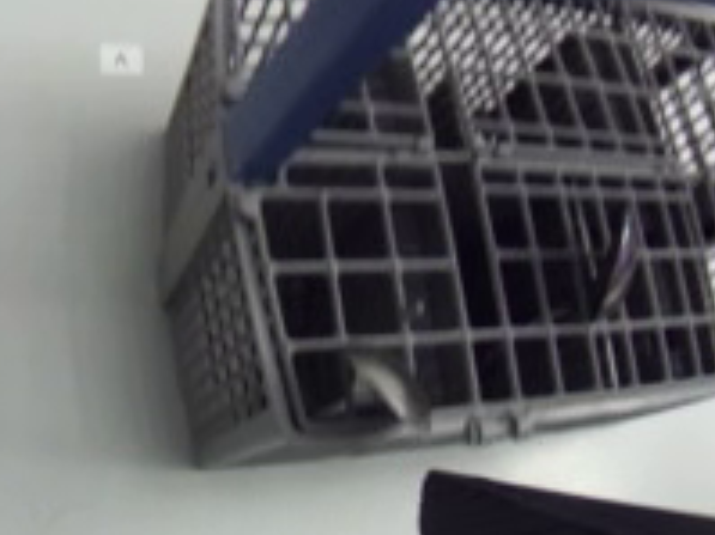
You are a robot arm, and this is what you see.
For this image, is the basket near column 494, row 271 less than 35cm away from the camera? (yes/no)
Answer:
yes
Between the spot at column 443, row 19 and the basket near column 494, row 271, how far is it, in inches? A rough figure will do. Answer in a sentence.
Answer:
In the real scene, the basket near column 494, row 271 and the spot at column 443, row 19 are separated by 3in, point to point.
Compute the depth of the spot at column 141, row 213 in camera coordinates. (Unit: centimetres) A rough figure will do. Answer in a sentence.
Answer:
The camera sees the spot at column 141, row 213 at a depth of 31cm.
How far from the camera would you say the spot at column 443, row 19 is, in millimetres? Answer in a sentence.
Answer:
The distance from the camera to the spot at column 443, row 19 is 242mm.
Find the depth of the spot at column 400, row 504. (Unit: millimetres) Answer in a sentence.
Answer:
The estimated depth of the spot at column 400, row 504 from the camera is 313mm.
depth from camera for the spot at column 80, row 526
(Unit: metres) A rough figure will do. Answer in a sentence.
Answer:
From where the picture was taken, the spot at column 80, row 526 is about 0.26m away.
